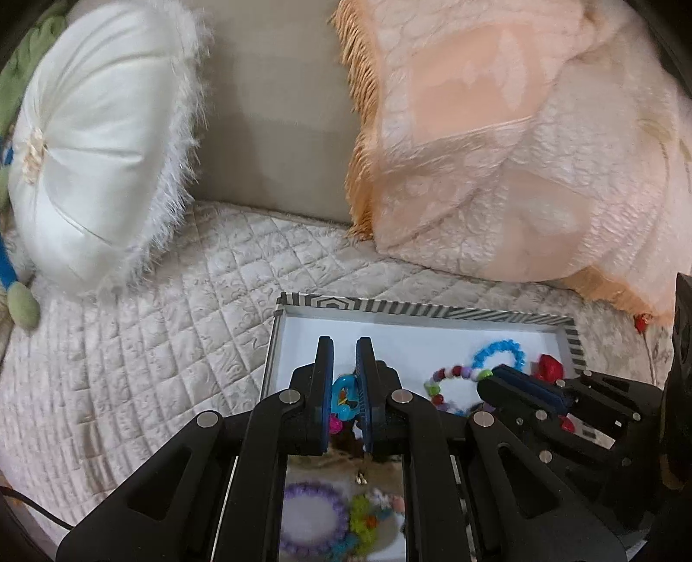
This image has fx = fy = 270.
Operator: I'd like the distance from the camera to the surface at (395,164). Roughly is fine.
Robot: about 8 inches
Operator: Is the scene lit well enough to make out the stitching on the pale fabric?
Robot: Yes, the light is soft and even enough to show the diamond stitching.
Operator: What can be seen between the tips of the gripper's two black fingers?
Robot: A turquoise beaded item
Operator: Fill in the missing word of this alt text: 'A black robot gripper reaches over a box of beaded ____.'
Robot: Bracelets
